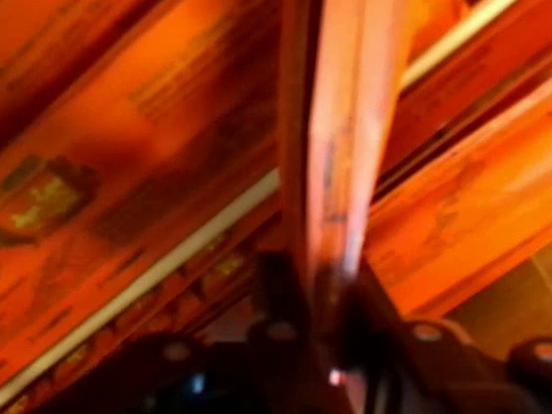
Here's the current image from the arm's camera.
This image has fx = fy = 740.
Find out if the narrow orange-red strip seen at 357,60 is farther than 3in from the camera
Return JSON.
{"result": true}

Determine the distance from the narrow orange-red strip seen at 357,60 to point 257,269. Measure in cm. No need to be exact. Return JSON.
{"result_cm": 6}

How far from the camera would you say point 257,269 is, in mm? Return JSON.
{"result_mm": 163}

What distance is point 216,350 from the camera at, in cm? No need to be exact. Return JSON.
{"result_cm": 13}

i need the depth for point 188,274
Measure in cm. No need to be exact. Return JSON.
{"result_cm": 18}

